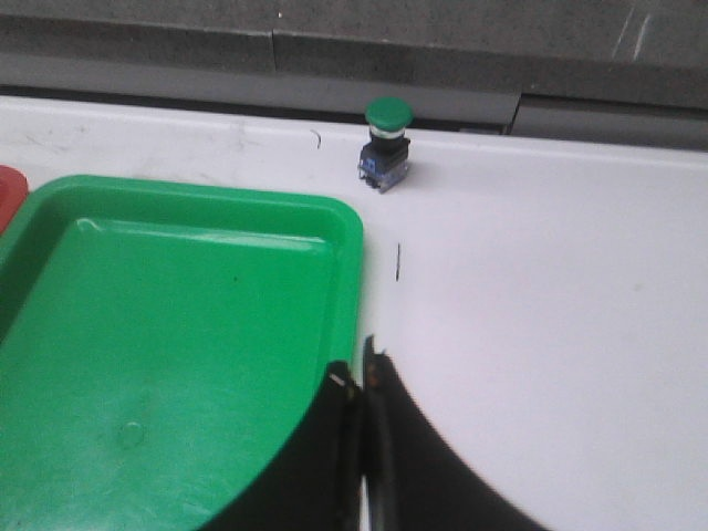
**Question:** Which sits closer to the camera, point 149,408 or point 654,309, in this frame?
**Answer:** Point 149,408

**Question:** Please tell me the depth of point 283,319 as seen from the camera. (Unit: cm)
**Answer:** 39.5 cm

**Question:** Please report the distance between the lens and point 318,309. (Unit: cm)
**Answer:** 40.2 cm

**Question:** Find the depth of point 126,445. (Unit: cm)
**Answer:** 33.5 cm

